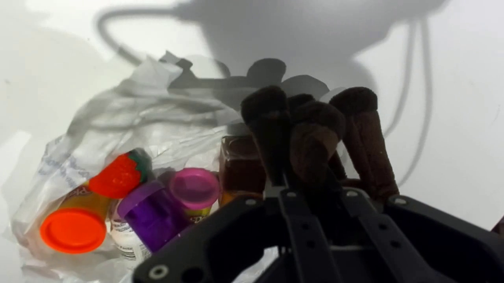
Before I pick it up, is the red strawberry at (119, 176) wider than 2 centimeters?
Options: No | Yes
Yes
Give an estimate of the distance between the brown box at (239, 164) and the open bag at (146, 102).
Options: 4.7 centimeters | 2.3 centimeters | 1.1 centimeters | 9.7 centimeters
9.7 centimeters
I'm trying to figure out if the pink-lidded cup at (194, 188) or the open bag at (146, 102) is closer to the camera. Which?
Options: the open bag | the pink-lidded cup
the open bag
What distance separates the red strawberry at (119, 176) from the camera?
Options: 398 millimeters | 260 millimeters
260 millimeters
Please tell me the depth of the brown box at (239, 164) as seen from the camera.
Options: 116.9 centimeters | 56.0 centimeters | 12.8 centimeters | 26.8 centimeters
26.8 centimeters
